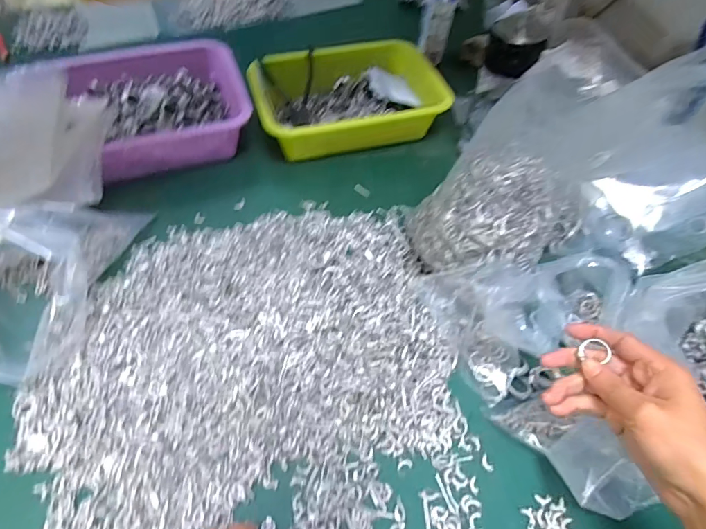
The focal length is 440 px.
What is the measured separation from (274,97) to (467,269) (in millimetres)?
394

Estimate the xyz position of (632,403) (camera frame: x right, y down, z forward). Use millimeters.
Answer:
(182, 91, 300)

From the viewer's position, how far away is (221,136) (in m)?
0.602

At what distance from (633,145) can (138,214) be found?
26.01 inches

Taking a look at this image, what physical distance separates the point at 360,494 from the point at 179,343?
21.8 cm

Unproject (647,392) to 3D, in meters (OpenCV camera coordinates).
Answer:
(0.199, 0.087, 0.312)

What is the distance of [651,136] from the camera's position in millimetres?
600

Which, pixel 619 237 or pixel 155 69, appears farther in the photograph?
pixel 155 69

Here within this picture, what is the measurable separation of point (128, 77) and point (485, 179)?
1.824 feet

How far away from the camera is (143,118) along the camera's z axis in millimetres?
605

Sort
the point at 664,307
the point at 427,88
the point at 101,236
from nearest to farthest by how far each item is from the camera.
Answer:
the point at 664,307, the point at 101,236, the point at 427,88

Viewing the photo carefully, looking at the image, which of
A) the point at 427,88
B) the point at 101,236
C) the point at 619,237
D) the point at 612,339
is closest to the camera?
the point at 612,339

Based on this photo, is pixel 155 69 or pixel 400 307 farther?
pixel 155 69

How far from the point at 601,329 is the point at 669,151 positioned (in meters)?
0.394

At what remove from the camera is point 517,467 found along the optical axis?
1.319 ft

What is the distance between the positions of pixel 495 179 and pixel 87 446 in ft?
1.516

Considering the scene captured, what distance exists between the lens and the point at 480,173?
0.475 m

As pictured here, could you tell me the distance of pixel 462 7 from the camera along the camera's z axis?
1.008 meters

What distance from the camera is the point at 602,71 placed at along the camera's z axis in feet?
2.438

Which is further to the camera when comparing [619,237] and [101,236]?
[619,237]

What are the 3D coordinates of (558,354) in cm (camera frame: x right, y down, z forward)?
(16.0, 7.1, 35.5)

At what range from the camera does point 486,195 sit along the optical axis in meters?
0.464

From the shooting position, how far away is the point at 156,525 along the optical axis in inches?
13.73
